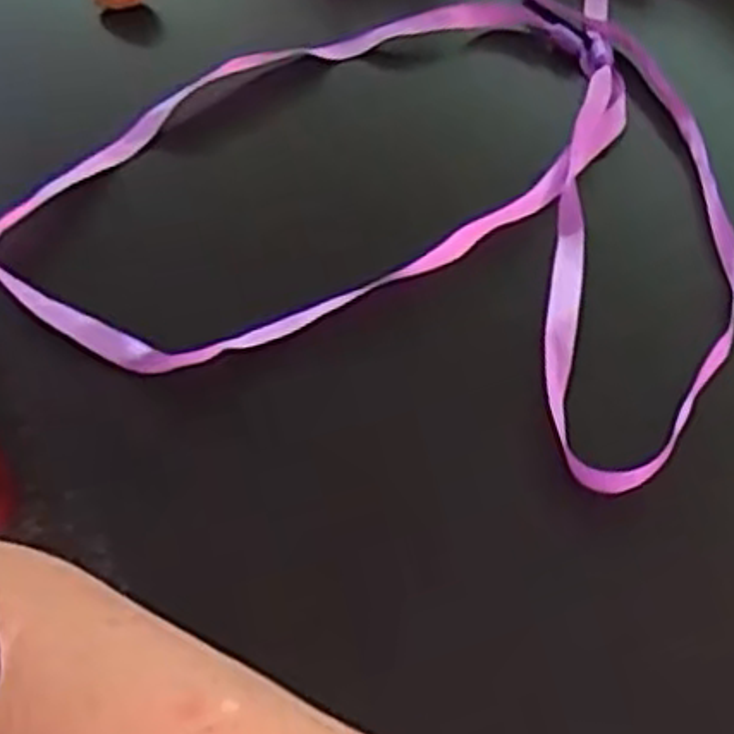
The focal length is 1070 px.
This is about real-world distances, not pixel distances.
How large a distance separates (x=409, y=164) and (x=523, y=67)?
0.07 meters

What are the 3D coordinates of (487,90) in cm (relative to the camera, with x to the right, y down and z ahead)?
(5.1, -11.9, 44.8)

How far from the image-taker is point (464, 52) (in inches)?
17.68

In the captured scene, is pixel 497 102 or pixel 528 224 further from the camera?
pixel 497 102

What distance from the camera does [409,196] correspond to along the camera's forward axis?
482 millimetres

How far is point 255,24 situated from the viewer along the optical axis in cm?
50.5

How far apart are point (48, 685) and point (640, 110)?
0.928ft

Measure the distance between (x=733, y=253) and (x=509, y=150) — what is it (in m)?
0.13

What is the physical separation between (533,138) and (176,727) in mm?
299

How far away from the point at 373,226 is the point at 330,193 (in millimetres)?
29

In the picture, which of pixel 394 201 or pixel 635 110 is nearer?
pixel 635 110

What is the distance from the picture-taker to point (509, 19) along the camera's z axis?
1.464ft

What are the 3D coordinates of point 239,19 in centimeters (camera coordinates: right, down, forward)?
(-6.1, -16.5, 50.7)

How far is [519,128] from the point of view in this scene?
456 mm

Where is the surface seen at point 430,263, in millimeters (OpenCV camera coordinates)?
(22, -36, 375)

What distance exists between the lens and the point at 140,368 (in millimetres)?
371

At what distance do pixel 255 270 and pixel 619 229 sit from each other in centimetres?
19.6

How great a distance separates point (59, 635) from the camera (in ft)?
0.86

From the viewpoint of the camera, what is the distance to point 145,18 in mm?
488

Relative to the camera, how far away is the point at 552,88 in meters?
0.45
